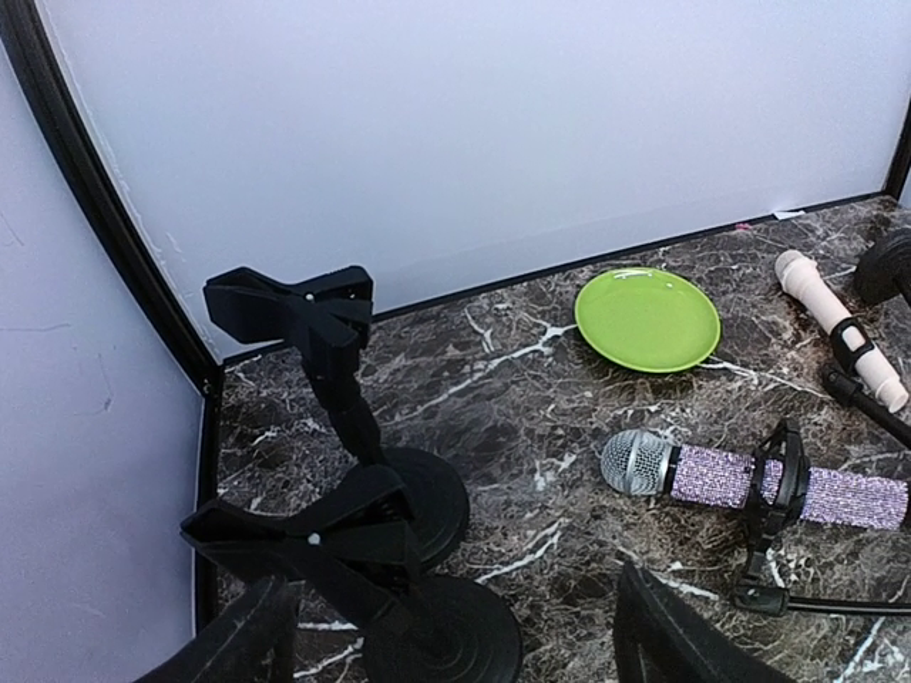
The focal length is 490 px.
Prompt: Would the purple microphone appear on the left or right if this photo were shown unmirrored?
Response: Right

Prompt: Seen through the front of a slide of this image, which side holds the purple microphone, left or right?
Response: Right

